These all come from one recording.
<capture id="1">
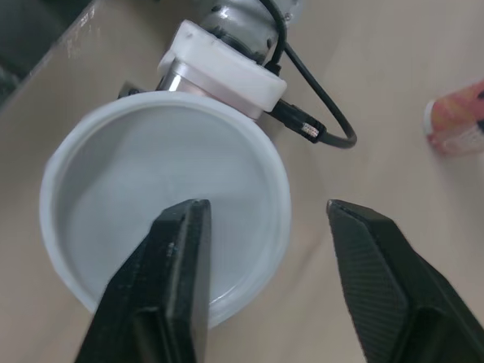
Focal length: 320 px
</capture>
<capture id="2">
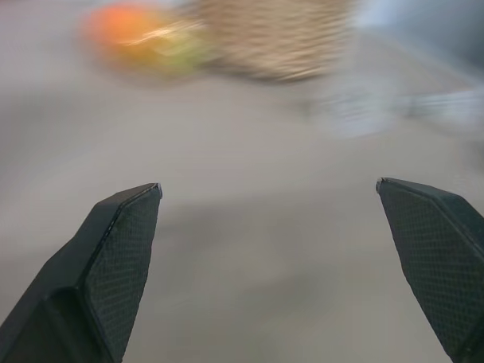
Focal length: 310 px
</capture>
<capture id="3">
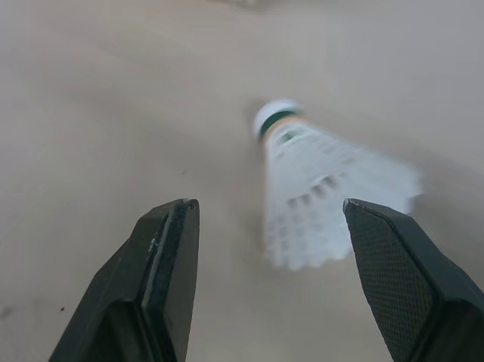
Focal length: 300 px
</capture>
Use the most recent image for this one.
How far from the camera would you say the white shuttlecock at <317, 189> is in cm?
14.7 cm

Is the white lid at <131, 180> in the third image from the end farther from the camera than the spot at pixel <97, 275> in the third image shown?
yep

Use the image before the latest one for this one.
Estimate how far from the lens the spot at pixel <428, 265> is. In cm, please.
7.6 cm

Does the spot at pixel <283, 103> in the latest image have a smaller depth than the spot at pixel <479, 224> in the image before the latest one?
nope

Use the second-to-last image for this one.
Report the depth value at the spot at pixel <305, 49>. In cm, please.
33.2 cm

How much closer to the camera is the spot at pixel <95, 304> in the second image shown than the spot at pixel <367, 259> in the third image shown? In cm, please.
2.4 cm

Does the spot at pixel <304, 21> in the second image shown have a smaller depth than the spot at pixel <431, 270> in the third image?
nope

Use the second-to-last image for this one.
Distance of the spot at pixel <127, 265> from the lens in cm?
7.5 cm

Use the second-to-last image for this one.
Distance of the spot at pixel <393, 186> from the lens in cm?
9.5 cm

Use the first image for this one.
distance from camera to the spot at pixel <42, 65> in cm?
20.6 cm

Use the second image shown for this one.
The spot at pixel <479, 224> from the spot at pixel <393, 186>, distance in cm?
3.1 cm

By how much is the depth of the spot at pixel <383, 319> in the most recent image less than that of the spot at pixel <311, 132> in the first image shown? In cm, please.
8.4 cm

